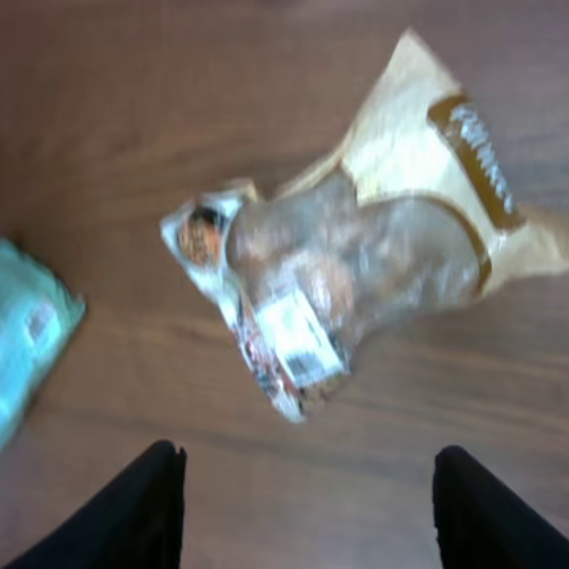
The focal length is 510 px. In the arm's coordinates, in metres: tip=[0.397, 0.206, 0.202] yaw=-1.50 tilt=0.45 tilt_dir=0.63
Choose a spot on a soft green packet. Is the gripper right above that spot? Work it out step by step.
Soft green packet: at (19, 315)
Going straight down, the gripper lands at: (413, 324)
Error right in the image ≈ -0.263 m
Error up in the image ≈ -0.002 m
Image right, in the arm's axes = (cos(yaw), sin(yaw)) = (cos(-1.50), sin(-1.50)) = (0.071, -0.997)
Image up, in the arm's axes = (-sin(yaw), cos(yaw)) = (0.997, 0.071)
Move = error right × image right + error up × image up = -0.263 × (0.071, -0.997) + (-0.002) × (0.997, 0.071) = (-0.021, 0.262) m
Target = tip + move = (0.397, 0.206) + (-0.021, 0.262) = (0.376, 0.468) m
Distance to move = √((-0.021)² + 0.262²) = 0.263 m
Lined up (within 0.02 m)? 0.263 ≥ 0.02, so no
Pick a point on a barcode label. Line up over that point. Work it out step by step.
Barcode label: at (293, 332)
Going straight down, the gripper lands at: (413, 324)
Error right in the image ≈ -0.061 m
Error up in the image ≈ -0.003 m
Image right, in the arm's axes = (cos(yaw), sin(yaw)) = (cos(-1.50), sin(-1.50)) = (0.071, -0.997)
Image up, in the arm's axes = (-sin(yaw), cos(yaw)) = (0.997, 0.071)
Move = error right × image right + error up × image up = -0.061 × (0.071, -0.997) + (-0.003) × (0.997, 0.071) = (-0.007, 0.061) m
Target = tip + move = (0.397, 0.206) + (-0.007, 0.061) = (0.390, 0.267) m
Distance to move = √((-0.007)² + 0.061²) = 0.061 m
Already lined up (within 0.02 m)? 0.061 ≥ 0.02, so no
